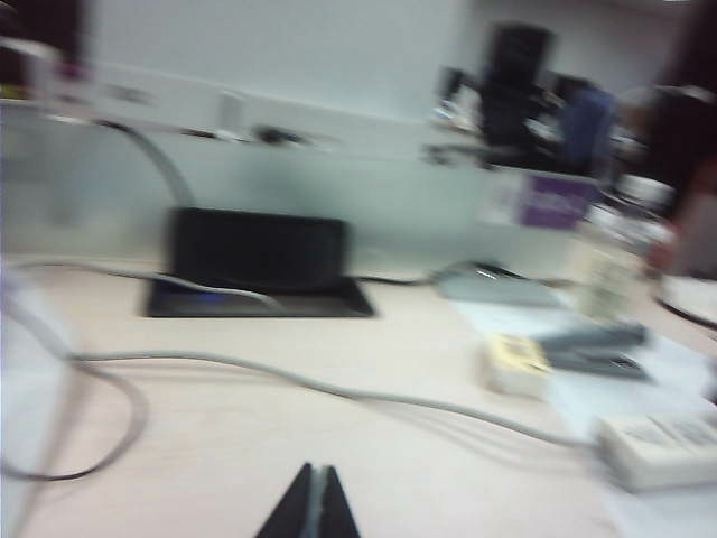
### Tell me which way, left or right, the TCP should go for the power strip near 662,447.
right

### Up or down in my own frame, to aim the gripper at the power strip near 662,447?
down

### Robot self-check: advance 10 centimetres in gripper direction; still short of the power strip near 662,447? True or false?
true

